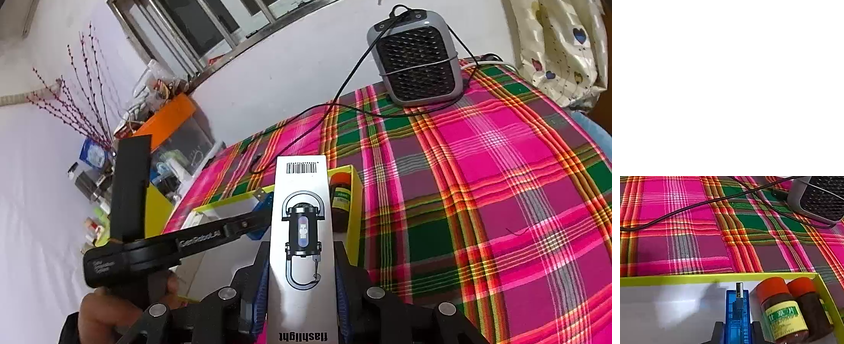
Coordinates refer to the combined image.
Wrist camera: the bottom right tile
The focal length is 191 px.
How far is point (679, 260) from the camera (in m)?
0.183
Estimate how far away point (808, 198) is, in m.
0.272
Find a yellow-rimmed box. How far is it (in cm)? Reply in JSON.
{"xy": [678, 279], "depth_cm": 13.6}
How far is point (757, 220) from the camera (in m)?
0.258
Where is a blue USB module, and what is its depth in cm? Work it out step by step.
Location: (737, 323)
Endpoints: (725, 327), (750, 327)
Size in the image = 750 − 725 = 25 px
Actual size ≈ 1.6 cm
Depth = focal length × actual size ÷ size in the image = 191 × 1.6 ÷ 25 = 12.2 cm
